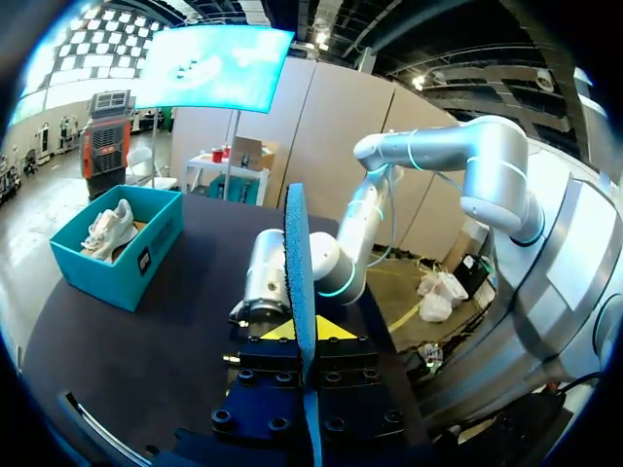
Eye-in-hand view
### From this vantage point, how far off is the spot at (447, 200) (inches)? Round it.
It's 83 inches away.

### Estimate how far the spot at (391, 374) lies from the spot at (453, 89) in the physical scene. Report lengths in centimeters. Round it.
Best guess: 858 centimeters.

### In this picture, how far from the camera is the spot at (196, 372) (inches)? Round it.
11 inches or so.

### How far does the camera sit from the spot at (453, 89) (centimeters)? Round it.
Somewhere near 455 centimeters.

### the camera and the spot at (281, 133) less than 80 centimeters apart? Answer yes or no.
no

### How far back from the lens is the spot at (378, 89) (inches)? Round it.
That's 61 inches.

